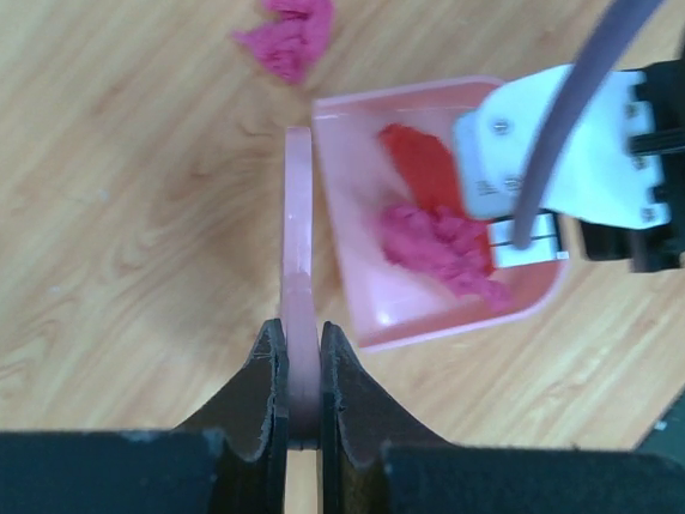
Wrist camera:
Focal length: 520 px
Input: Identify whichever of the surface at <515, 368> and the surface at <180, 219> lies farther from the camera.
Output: the surface at <515, 368>
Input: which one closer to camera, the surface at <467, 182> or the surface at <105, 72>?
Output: the surface at <467, 182>
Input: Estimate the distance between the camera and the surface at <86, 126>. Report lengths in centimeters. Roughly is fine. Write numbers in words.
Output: thirty centimetres
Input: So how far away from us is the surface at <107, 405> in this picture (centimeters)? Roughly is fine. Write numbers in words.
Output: thirty-two centimetres
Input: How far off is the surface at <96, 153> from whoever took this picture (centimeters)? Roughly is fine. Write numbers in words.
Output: thirty centimetres
